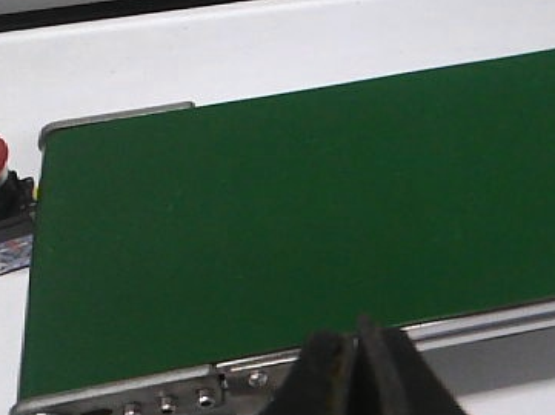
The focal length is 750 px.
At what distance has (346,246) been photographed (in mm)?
331

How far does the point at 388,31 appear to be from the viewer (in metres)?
0.529

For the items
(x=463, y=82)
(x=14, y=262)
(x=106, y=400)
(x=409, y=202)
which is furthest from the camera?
(x=14, y=262)

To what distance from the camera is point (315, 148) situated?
0.372 meters

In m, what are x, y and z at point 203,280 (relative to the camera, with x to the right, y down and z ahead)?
(-0.032, 0.031, 0.330)

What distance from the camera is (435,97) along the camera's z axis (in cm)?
38.4

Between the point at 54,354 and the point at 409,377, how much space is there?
0.797 feet

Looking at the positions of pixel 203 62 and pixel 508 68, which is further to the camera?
pixel 203 62

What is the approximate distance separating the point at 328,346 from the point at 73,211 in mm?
273

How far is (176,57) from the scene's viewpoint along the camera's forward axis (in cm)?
53.6

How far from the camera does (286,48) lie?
1.739ft

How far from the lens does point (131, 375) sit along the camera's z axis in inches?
11.96

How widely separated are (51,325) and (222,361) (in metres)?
0.075

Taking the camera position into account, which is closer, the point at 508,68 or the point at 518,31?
the point at 508,68

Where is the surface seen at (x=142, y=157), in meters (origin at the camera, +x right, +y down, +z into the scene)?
(-0.066, -0.025, 0.382)

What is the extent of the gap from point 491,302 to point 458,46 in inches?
10.17

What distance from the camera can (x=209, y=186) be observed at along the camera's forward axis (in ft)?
1.194

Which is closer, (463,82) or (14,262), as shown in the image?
(463,82)

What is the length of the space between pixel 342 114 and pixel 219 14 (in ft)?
0.704

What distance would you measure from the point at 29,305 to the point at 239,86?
22.9cm

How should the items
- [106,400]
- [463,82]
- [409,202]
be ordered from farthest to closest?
[463,82]
[409,202]
[106,400]

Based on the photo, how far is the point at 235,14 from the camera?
0.560 meters

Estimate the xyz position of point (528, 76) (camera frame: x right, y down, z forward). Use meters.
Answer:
(0.131, -0.069, 0.386)
